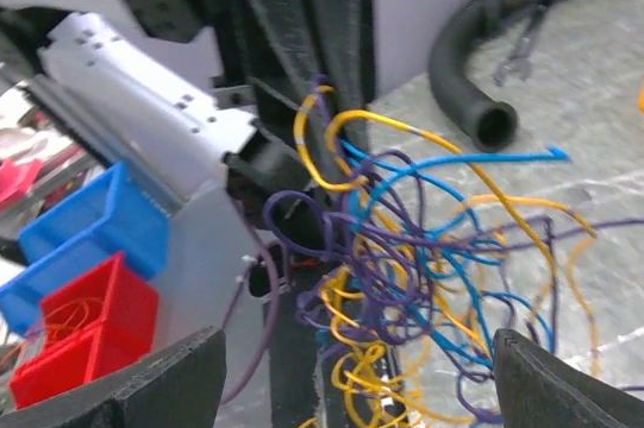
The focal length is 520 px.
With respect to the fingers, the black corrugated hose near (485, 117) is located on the right.
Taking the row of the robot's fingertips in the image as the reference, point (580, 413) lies below it.
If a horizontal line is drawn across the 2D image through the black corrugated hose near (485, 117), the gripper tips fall below it.
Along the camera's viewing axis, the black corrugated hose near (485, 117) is 21 inches out.
